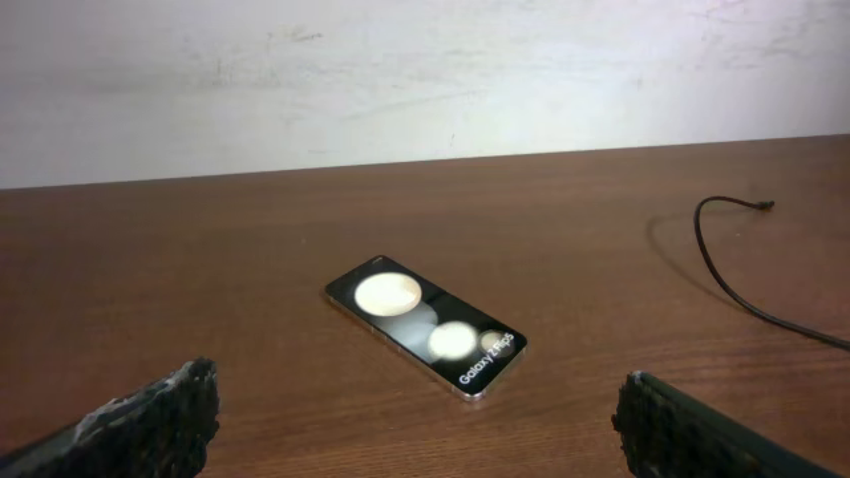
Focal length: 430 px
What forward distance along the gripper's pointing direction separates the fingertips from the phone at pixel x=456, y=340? Around 187 millimeters forward.
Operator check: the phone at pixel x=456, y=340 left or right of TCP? Right, as far as I can tell.
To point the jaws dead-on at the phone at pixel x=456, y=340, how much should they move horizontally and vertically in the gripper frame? It's 23 millimeters right and 138 millimeters down in the gripper's frame.
